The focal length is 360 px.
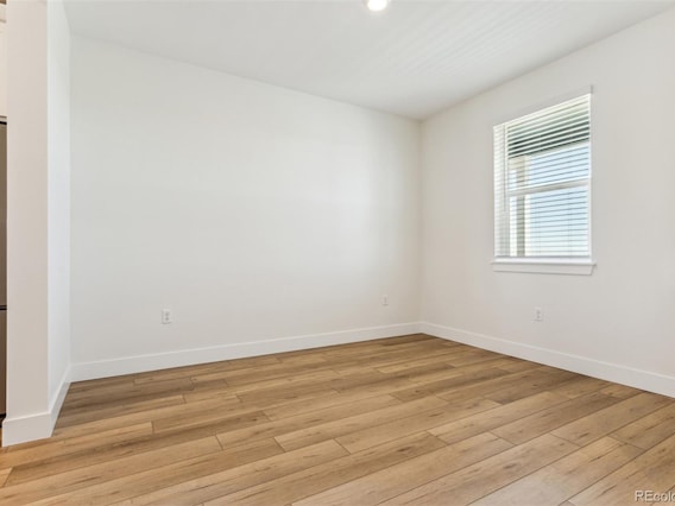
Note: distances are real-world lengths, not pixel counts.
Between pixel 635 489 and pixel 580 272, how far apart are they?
183 centimetres

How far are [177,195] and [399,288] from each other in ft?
8.58

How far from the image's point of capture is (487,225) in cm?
374

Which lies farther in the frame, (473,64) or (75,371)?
(473,64)

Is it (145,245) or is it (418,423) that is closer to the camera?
(418,423)

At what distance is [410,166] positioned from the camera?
14.6 feet

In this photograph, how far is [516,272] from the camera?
346cm

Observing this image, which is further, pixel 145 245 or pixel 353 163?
pixel 353 163

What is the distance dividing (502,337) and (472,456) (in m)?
2.08

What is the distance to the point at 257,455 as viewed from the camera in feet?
5.60

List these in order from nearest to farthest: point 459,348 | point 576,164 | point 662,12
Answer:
point 662,12 → point 576,164 → point 459,348

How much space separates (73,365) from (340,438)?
84.2 inches

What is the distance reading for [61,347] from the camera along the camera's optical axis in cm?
230

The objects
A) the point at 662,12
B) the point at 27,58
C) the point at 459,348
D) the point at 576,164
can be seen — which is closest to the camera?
the point at 27,58

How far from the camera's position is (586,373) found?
9.50ft

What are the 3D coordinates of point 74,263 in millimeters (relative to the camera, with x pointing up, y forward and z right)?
(-75, 2684, -1961)

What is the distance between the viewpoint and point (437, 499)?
1414mm

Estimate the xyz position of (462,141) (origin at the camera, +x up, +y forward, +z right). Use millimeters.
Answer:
(1209, 3992, 1361)

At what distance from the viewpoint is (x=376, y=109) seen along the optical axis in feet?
13.7

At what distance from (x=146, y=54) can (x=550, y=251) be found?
379 cm

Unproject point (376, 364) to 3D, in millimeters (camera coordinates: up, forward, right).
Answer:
(-966, 3180, 334)

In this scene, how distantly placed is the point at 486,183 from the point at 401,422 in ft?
8.63

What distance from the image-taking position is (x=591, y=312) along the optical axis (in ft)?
9.49
